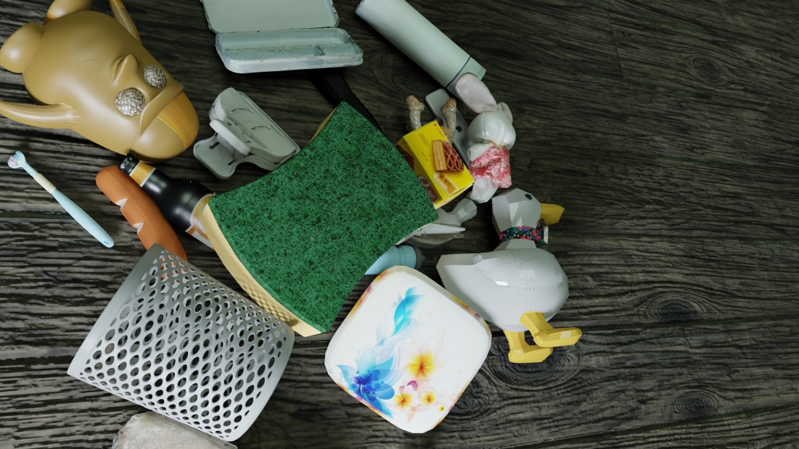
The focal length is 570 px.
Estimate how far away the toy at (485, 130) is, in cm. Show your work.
Edge pixels: (471, 73), (487, 201)
True size across the line of sight ≈ 20.7 cm
Size in pixels = √((487 − 471)² + (201 − 73)²) = 129 px
Depth = focal length × true size / size in pixels = 570 × 20.7 / 129 = 91.5 cm
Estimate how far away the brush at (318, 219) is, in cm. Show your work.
Edge pixels: (241, 287), (403, 157)
True size across the line of sight ≈ 25.9 cm
Size in pixels = √((403 − 241)² + (287 − 157)²) = 208 px
Depth = focal length × true size / size in pixels = 570 × 25.9 / 208 = 71.0 cm
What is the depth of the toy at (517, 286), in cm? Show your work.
Edge pixels: (513, 188), (512, 362)
True size across the line of sight ≈ 25.8 cm
Size in pixels = √((513 − 512)² + (362 − 188)²) = 174 px
Depth = focal length × true size / size in pixels = 570 × 25.8 / 174 = 84.5 cm
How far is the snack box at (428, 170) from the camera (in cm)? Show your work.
Edge pixels: (414, 129), (457, 196)
True size across the line of sight ≈ 11.3 cm
Size in pixels = √((457 − 414)² + (196 − 129)²) = 80 px
Depth = focal length × true size / size in pixels = 570 × 11.3 / 80 = 80.5 cm
